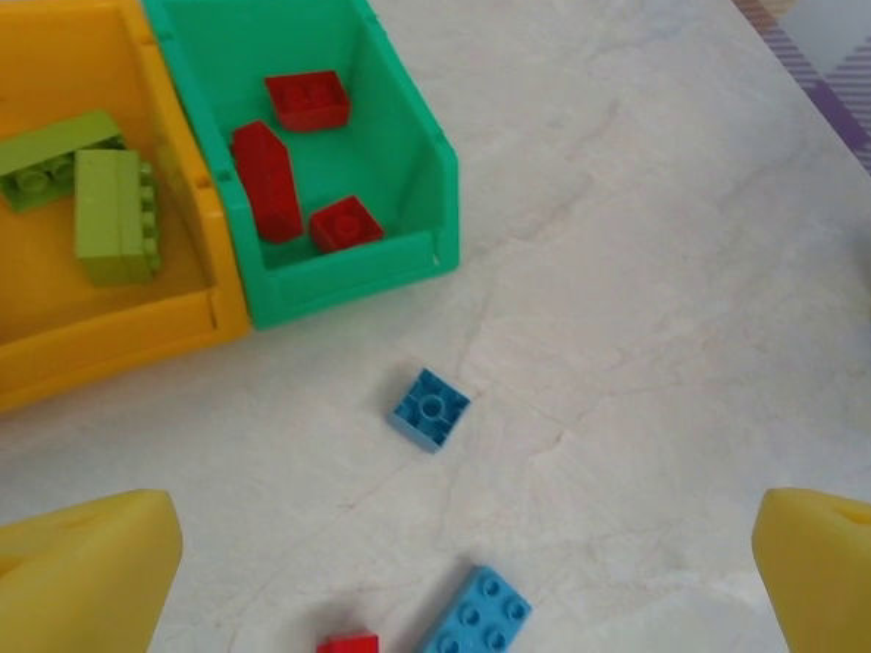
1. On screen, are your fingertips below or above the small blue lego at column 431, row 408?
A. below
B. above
A. below
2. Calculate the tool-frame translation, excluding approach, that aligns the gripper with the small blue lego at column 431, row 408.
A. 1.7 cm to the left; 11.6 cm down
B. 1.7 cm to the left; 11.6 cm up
A. 1.7 cm to the left; 11.6 cm down
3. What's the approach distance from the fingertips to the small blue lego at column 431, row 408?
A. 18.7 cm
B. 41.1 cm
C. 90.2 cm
A. 18.7 cm
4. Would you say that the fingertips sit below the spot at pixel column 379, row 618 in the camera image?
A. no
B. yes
A. no
